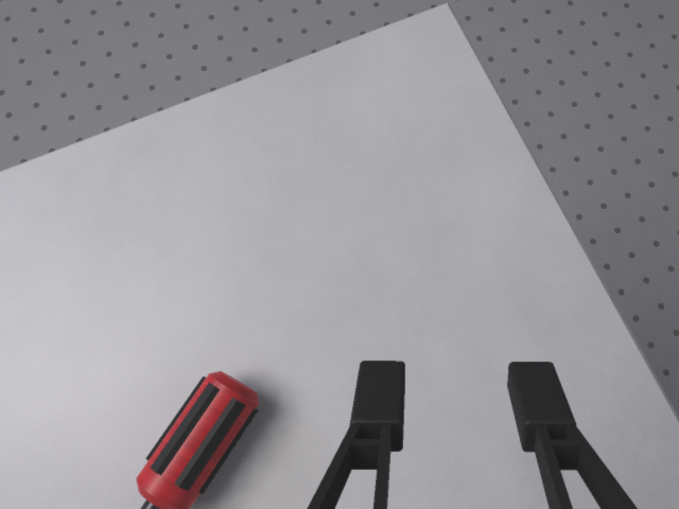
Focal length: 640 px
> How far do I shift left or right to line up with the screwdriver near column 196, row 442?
left by 4 inches
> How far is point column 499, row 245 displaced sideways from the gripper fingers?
right by 1 inch
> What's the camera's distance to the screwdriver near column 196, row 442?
around 9 inches
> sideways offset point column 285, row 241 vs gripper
left by 3 inches
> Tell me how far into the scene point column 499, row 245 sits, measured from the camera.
around 11 inches
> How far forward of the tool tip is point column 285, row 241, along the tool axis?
around 5 inches
